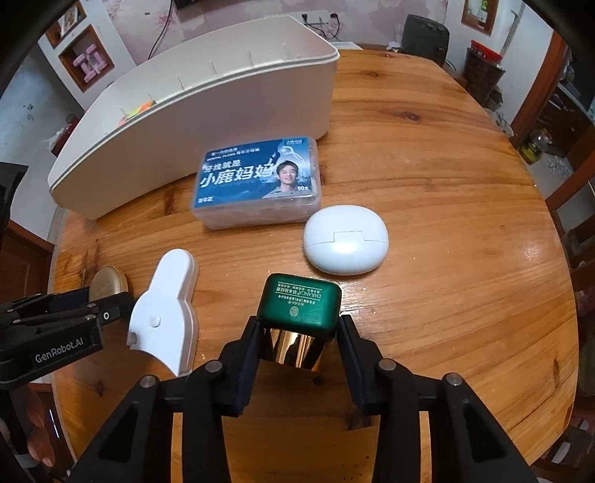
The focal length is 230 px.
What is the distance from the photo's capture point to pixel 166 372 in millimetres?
134

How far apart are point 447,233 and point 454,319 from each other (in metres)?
0.066

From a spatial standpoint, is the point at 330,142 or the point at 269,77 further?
the point at 330,142

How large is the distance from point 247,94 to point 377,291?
157 mm

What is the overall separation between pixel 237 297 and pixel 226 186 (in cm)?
7.4

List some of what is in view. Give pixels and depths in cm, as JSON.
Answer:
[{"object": "blue label", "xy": [258, 182], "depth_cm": 13.7}]

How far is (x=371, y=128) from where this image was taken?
0.617 ft

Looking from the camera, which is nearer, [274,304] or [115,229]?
[274,304]

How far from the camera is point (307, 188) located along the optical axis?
0.435 feet

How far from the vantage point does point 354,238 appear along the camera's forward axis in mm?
130

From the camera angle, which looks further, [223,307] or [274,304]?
[223,307]

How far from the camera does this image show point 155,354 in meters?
0.121

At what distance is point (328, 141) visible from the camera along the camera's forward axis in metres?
0.185

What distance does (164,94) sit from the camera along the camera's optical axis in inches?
9.70

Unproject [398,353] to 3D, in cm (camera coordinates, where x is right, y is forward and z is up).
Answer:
(6.2, 12.8, -5.7)

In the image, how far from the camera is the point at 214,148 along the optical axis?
0.159 m

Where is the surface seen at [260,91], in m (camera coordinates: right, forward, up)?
(-0.027, 0.119, 0.113)

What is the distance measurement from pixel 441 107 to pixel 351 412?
33.6 centimetres
